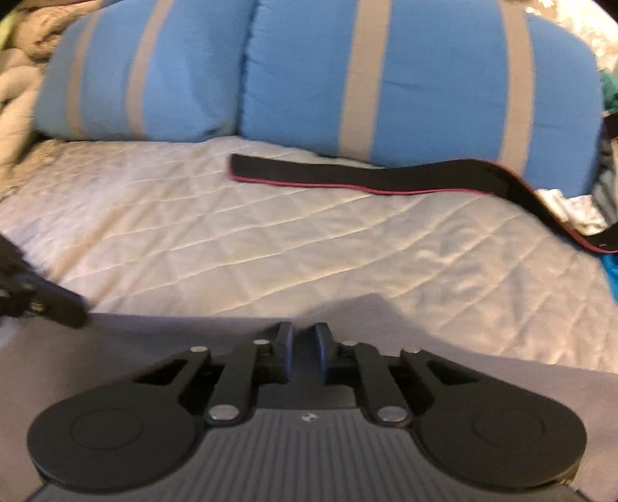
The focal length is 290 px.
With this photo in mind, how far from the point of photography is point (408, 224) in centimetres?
27.7

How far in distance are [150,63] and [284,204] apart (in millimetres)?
383

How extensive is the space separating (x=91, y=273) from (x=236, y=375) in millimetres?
218

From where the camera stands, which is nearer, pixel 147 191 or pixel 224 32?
pixel 147 191

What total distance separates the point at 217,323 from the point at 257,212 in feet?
0.533

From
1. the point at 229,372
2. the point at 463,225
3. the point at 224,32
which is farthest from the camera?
the point at 224,32

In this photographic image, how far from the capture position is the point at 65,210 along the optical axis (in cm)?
27.6

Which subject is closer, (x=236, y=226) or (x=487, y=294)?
(x=487, y=294)

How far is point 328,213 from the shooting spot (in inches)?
11.50

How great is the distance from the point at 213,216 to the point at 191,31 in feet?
1.182

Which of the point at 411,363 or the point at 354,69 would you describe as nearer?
the point at 411,363

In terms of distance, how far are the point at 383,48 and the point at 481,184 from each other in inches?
8.50

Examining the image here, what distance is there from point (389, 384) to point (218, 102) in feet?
1.499

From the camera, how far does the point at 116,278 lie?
0.203 m

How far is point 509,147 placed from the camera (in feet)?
0.956

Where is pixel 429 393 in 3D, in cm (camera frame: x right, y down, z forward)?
(3.1, 3.3, 6.2)

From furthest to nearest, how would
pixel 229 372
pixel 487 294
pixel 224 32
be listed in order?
pixel 224 32, pixel 487 294, pixel 229 372

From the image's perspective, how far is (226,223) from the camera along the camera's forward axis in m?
0.271

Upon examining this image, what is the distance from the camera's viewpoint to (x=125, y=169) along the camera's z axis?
14.06 inches

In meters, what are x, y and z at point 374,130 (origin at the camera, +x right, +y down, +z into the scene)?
(0.088, -0.172, 0.342)

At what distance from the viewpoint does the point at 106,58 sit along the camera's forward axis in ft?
1.145

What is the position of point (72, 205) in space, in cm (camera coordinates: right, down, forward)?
(-31.4, -7.5, 28.5)

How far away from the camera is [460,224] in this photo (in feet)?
0.859
